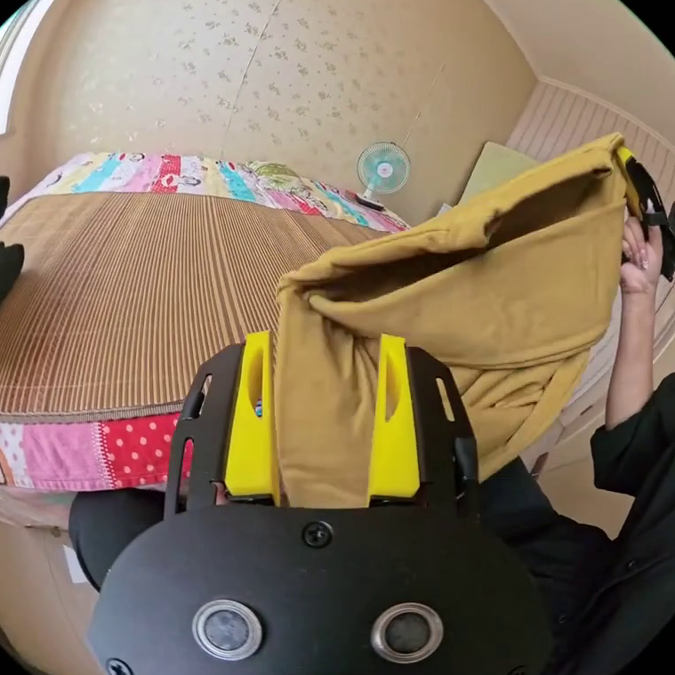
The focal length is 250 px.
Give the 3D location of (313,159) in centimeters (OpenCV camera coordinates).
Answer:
(-16.1, -125.9, 151.1)

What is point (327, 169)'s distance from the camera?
63.09 inches

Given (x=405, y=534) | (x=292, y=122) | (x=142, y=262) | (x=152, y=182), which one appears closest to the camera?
(x=405, y=534)

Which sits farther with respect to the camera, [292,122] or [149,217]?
[292,122]

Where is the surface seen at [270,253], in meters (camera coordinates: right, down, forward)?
(-0.178, -0.226, 0.635)

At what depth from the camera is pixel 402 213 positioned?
85.89 inches

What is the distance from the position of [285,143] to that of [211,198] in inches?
38.53

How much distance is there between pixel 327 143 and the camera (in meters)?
1.46

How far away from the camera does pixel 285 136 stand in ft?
4.32

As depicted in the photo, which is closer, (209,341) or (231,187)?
(209,341)

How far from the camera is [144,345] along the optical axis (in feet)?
0.97

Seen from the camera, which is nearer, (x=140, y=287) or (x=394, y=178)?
(x=140, y=287)

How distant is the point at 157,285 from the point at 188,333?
0.473 ft

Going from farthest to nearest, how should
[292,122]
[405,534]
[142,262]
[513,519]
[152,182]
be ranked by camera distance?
[292,122], [152,182], [142,262], [513,519], [405,534]

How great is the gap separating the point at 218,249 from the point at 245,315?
251mm

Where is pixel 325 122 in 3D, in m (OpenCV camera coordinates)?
(-0.067, -1.472, 1.341)

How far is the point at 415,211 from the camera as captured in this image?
2227 millimetres

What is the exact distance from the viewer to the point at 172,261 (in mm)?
450

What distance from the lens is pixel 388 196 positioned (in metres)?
1.96

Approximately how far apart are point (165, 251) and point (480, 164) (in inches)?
113.70

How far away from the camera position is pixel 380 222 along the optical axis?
1.41 meters

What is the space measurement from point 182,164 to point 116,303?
120.1cm

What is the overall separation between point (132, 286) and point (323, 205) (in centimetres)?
110.4
